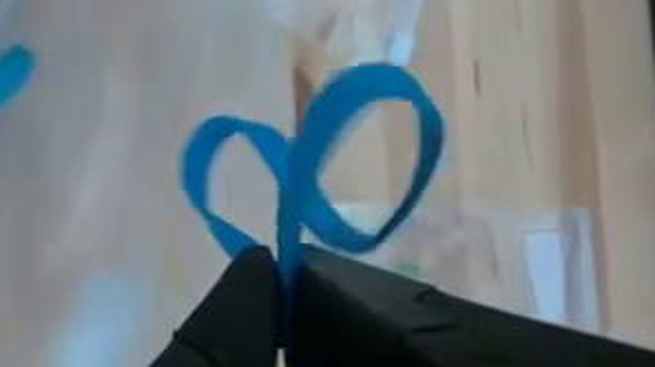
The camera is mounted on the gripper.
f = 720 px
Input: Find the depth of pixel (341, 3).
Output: Looks like 12.7 in.
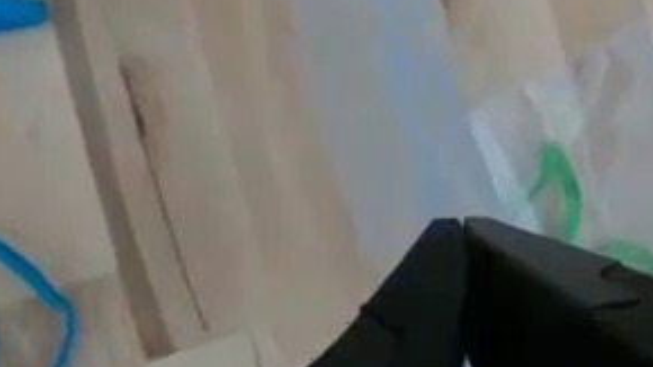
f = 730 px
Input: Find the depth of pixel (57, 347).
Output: Looks like 9.3 in.
